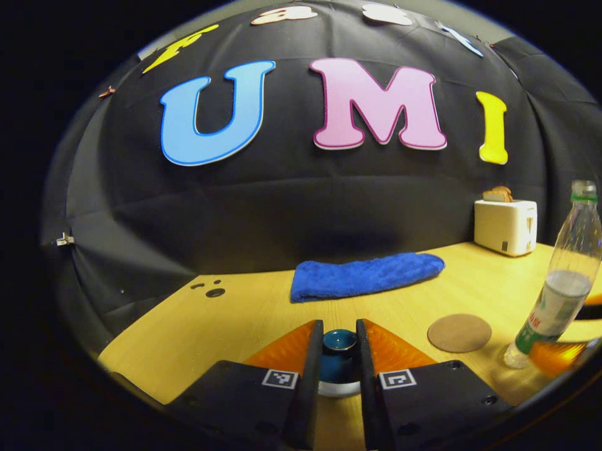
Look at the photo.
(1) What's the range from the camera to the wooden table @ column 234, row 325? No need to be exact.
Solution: In this image, the depth of the wooden table @ column 234, row 325 is roughly 31 centimetres.
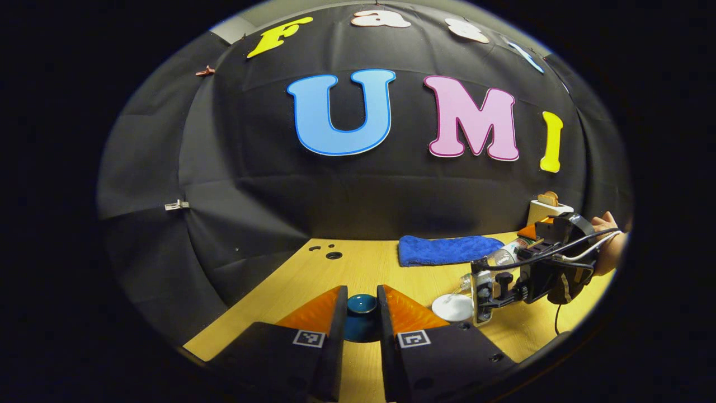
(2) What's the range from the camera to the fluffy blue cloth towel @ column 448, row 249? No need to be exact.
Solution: In this image, the depth of the fluffy blue cloth towel @ column 448, row 249 is roughly 52 centimetres.
